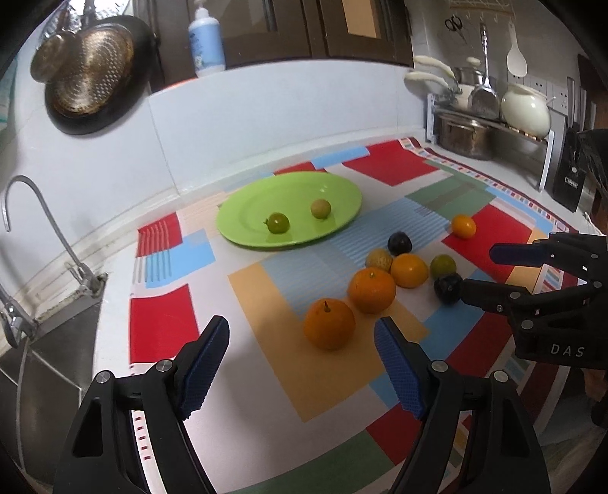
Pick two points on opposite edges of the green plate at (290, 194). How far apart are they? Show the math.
Real size ~ 21.4 cm
Edge pixels: (216, 224), (361, 194)
Size in pixels = sqrt((361 - 216)**2 + (224 - 194)**2) = 148 px
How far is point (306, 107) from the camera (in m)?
0.414
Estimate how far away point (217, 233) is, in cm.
33.5
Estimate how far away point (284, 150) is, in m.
0.450
